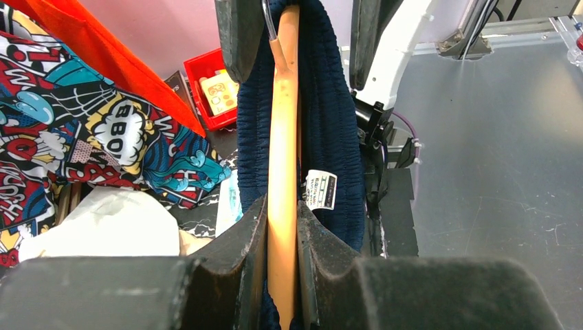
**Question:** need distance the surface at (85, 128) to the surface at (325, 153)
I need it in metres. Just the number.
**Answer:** 0.401

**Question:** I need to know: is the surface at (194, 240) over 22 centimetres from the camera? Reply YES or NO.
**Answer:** YES

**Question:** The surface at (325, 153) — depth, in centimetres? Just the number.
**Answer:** 19.6

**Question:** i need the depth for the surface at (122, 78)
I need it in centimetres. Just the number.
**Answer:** 49.2

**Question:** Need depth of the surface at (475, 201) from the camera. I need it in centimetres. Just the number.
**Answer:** 51.6

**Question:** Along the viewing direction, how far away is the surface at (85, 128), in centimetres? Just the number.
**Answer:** 43.2

